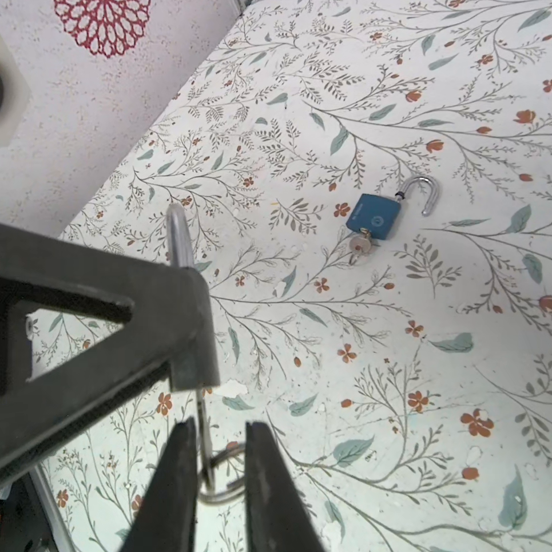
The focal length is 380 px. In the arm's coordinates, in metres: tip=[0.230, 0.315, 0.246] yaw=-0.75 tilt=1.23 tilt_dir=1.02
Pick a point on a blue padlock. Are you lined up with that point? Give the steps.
Blue padlock: pixel (376, 211)
Spot straight below the gripper: (393, 526)
Offset right in the picture ≈ 0.052 m (measured parallel to the ground, though from here the point appears left of the landing spot)
Offset up in the picture ≈ 0.216 m
Picture right, in the arm's axes = (cos(yaw), sin(yaw)) = (cos(-0.75), sin(-0.75)) = (0.732, -0.682)
Picture up, in the arm's axes = (-sin(yaw), cos(yaw)) = (0.682, 0.732)
Move = offset right × picture right + offset up × picture up = 0.052 × (0.732, -0.682) + 0.216 × (0.682, 0.732) = (0.185, 0.123) m
Target = tip + move = (0.230, 0.315) + (0.185, 0.123) = (0.415, 0.438) m
Length of the move = √(0.185² + 0.123²) = 0.222 m
Lined up (within 0.02 m)? 0.222 ≥ 0.02, so no
